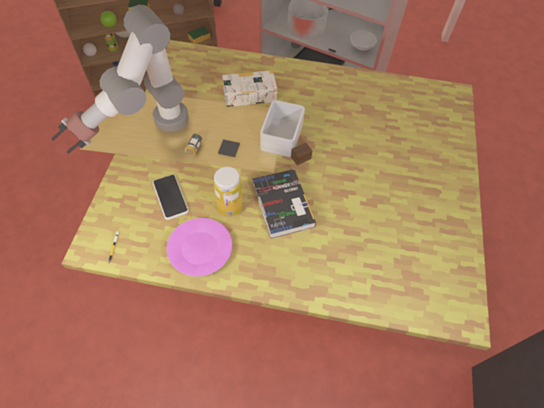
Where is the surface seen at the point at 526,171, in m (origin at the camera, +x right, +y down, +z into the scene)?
(1.435, -0.186, 2.486)

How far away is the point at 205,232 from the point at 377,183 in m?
0.526

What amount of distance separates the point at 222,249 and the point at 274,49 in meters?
1.722

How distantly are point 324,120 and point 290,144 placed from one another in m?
0.205

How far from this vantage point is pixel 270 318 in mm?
2003

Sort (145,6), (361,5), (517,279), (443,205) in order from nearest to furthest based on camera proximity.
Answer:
(145,6)
(443,205)
(361,5)
(517,279)

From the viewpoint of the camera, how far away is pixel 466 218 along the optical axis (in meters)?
1.256

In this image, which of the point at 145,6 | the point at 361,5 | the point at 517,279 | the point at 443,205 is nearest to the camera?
the point at 145,6

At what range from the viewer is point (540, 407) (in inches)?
53.91

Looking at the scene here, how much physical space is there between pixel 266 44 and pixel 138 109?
1.465 meters

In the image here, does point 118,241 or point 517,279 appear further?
point 517,279

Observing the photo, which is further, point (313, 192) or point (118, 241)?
point (313, 192)

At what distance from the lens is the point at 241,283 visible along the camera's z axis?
1136mm

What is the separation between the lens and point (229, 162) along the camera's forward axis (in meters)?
1.341

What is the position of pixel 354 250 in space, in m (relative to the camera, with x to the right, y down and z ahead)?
(0.224, 0.126, 1.194)

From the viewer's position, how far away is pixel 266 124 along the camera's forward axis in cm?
134.6

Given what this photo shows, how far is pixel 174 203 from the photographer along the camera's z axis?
1248mm

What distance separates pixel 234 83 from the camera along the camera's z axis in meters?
1.434

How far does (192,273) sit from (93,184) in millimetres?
1471

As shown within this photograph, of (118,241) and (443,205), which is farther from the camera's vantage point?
(443,205)

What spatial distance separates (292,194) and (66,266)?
2.093ft

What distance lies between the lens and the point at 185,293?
6.746 feet

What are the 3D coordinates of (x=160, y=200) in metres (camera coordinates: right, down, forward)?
(-0.316, -0.011, 1.253)
